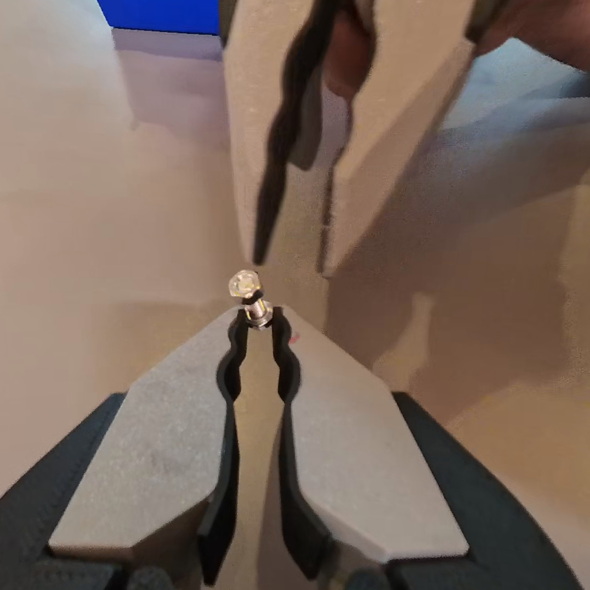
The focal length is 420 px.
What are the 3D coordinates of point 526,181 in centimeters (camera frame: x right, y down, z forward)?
(12.6, -5.9, 25.4)

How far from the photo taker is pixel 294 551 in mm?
72

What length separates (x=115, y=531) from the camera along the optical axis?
6.0cm

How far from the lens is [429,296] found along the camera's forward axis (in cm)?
21.4

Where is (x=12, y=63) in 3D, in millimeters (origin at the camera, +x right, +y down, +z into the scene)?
(-237, -189, 364)

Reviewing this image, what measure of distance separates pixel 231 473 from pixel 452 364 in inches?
5.71

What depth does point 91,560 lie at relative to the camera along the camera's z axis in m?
0.056

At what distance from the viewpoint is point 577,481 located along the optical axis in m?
0.162

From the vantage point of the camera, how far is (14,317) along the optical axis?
217mm

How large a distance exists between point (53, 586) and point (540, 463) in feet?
0.577

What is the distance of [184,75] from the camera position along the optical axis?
0.336 metres

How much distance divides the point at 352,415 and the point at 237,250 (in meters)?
0.163

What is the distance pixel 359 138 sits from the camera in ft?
0.382

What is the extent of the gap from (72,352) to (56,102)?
223mm

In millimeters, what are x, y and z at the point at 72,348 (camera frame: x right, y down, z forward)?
(-114, 28, 204)

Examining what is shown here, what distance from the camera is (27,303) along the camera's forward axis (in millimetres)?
222
